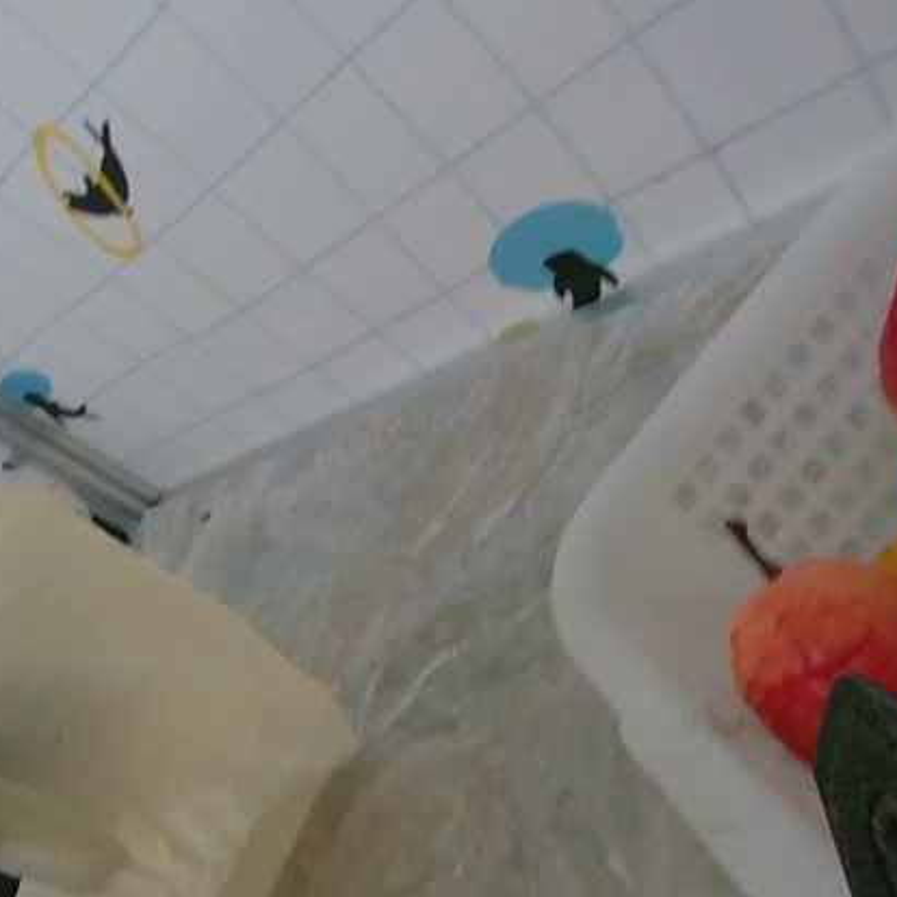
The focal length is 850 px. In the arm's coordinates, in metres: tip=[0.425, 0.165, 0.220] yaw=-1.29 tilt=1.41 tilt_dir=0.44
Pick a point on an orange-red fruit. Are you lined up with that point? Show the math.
Orange-red fruit: pixel (846, 655)
Spot straight below the gripper: below the picture
Gap right in the picture: about 0.019 m
Gap up in the picture: about 0.057 m
Picture right, in the arm's axes = (cos(yaw), sin(yaw)) = (cos(-1.29), sin(-1.29)) = (0.277, -0.961)
Picture up, in the arm's axes = (-sin(yaw), cos(yaw)) = (0.961, 0.277)
Move = gap right * picture right + gap up * picture up = 0.019 * (0.277, -0.961) + 0.057 * (0.961, 0.277) = (0.060, -0.002) m
Goal = tip + move = (0.425, 0.165) + (0.060, -0.002) = (0.485, 0.163) m
Length of the move = sqrt(0.060^2 + (-0.002)^2) = 0.060 m
Lined up (within 0.02 m)? 0.060 >= 0.02, so no
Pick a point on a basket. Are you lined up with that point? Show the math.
Basket: pixel (748, 436)
Spot straight below the gripper: below the picture
Gap right in the picture: about 0.018 m
Gap up in the picture: about 0.136 m
Picture right, in the arm's axes = (cos(yaw), sin(yaw)) = (cos(-1.29), sin(-1.29)) = (0.277, -0.961)
Picture up, in the arm's axes = (-sin(yaw), cos(yaw)) = (0.961, 0.277)
Move = gap right * picture right + gap up * picture up = 0.018 * (0.277, -0.961) + 0.136 * (0.961, 0.277) = (0.136, 0.020) m
Goal = tip + move = (0.425, 0.165) + (0.136, 0.020) = (0.561, 0.185) m
Length of the move = sqrt(0.136^2 + 0.020^2) = 0.137 m
Lined up (within 0.02 m)? 0.137 >= 0.02, so no
